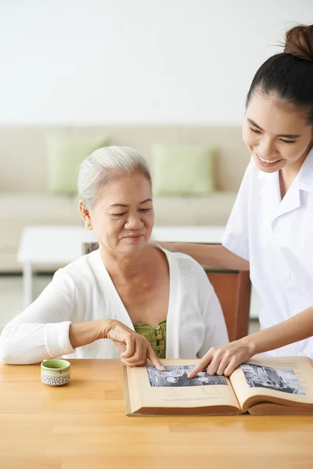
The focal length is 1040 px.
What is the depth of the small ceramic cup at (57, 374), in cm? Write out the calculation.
Endpoints: (40, 372), (70, 372)
Physical size: about 5.9 cm
Size in the image = 70 - 40 = 30 px
Depth = focal length * physical size / size in the image = 1040 * 5.9 / 30 = 204.5 cm
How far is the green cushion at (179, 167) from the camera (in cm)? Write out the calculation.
Endpoints: (152, 169), (214, 169)
Physical size: about 35.8 cm
Size in the image = 214 - 152 = 62 px
Depth = focal length * physical size / size in the image = 1040 * 35.8 / 62 = 600.5 cm
